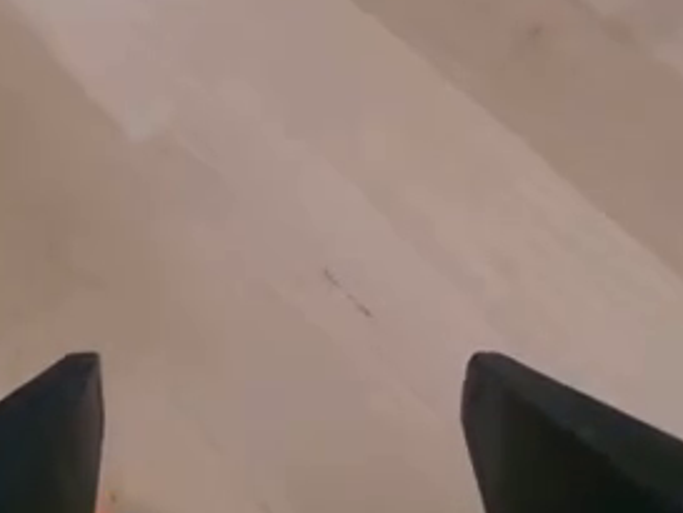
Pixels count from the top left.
the point at (476,269) distance to camera:
27.2 centimetres
deeper of the point at (496,389) and the point at (631,351):
The point at (631,351)
the point at (163,146) distance to camera:
30.2 centimetres
Euclidean distance the point at (228,36) to the point at (163,146):
5.1 centimetres
depth to the point at (544,344):
26.2 centimetres
distance camera to the point at (506,78):
29.1 centimetres
dist the point at (631,351) to the point at (544,344):
2.4 centimetres
